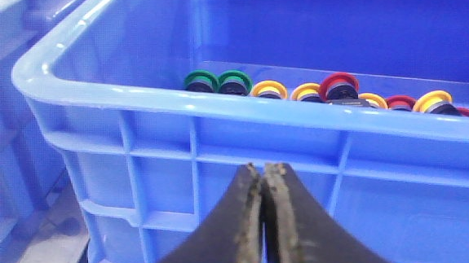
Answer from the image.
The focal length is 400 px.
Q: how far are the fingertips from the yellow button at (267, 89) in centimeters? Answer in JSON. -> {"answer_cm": 29.5}
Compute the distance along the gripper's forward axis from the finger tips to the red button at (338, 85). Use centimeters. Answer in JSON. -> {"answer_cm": 26.7}
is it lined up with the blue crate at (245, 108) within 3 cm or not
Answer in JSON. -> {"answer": true}
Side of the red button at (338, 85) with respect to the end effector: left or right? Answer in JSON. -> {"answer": "right"}
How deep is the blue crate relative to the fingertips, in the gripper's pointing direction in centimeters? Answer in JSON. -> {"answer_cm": 5.2}
